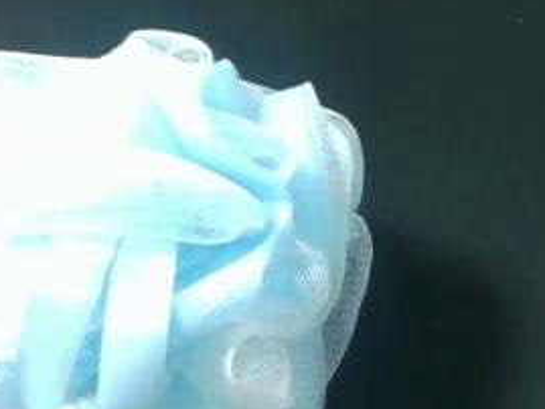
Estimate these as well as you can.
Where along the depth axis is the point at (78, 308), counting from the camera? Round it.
12 inches
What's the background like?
A plain, dark surface
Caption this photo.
A pale blue and white mesh bath pouf against a dark surface.
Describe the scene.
A ruffled mesh bath pouf in light blue and white fills the left part of the view. Its left side is brightly overexposed, while folds and fine netting show toward its right edge. The rest of the view is a plain, dark background with a darker shadow at the lower right.
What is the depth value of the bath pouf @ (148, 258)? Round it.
13 inches
